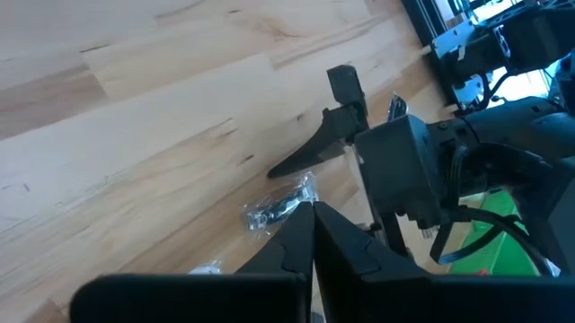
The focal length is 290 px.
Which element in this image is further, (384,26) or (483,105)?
(483,105)

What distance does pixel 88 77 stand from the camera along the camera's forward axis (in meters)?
0.195

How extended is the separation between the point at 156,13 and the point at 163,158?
0.393ft

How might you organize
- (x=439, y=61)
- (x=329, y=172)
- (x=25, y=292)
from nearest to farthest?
(x=25, y=292)
(x=329, y=172)
(x=439, y=61)

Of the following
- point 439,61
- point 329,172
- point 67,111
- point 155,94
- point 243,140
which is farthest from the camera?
point 439,61

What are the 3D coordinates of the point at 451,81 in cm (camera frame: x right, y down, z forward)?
(26.8, -13.7, 47.7)

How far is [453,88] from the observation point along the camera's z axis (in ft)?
1.565

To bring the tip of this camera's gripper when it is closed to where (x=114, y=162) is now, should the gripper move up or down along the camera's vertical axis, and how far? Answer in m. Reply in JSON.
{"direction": "up", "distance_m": 0.020}

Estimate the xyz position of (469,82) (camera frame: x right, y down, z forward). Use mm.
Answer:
(305, -138, 489)

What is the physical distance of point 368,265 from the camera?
61 mm

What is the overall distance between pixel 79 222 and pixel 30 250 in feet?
0.084

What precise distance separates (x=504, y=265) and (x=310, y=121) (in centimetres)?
38.8

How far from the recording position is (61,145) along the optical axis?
0.586 ft

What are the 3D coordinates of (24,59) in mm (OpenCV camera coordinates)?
(-162, -64, 177)

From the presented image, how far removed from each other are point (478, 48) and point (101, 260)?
544 millimetres

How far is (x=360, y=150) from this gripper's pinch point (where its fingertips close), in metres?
0.084

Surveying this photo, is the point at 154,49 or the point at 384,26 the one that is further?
the point at 384,26

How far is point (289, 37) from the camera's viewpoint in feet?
1.024

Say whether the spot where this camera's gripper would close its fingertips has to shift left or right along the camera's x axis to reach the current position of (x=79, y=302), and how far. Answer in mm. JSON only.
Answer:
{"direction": "left", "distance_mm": 35}

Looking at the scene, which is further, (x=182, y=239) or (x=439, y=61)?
(x=439, y=61)

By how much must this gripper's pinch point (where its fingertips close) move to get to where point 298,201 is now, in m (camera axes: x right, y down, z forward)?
(-0.001, 0.016, 0.165)

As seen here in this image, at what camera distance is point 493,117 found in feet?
0.658

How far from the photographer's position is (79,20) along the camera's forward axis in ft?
0.651

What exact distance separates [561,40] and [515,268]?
12.65 inches

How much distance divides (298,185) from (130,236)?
14.6 centimetres

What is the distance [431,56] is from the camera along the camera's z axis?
1.599 feet

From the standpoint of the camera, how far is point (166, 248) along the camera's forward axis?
201 millimetres
